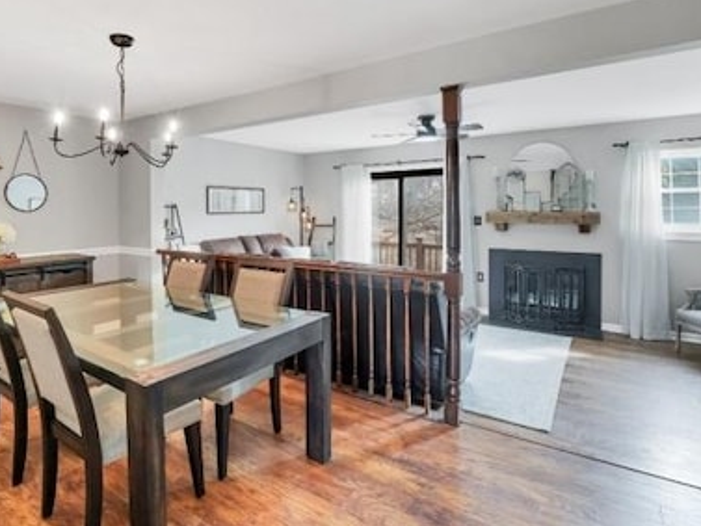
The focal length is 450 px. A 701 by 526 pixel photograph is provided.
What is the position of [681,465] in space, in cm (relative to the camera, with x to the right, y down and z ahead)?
(171, 103, 275)

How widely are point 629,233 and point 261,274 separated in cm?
421

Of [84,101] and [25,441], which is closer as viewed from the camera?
[25,441]

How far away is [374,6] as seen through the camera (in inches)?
84.7

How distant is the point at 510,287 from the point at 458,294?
312 cm

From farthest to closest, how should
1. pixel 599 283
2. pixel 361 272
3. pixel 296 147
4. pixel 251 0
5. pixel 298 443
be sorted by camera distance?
pixel 296 147 > pixel 599 283 > pixel 361 272 > pixel 298 443 > pixel 251 0

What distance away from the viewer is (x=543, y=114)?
4.64m

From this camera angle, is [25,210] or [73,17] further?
[25,210]

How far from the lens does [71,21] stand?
209 cm

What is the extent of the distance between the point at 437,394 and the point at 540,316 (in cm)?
300

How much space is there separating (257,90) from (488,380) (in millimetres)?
3017

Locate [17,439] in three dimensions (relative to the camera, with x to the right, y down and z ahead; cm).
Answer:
(-159, 83, 211)

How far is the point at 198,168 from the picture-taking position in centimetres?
569

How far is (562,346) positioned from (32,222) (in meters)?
5.30

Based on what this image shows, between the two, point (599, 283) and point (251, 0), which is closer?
point (251, 0)

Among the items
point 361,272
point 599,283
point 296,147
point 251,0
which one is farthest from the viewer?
point 296,147

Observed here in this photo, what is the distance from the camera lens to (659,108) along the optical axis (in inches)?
179

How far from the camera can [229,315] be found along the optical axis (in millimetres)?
2564

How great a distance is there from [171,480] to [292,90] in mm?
2718

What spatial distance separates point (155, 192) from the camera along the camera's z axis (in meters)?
4.41

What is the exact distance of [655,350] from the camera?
4867 mm

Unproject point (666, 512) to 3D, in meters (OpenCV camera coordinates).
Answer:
(1.37, 1.07, 2.32)

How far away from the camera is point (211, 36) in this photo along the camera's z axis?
239cm
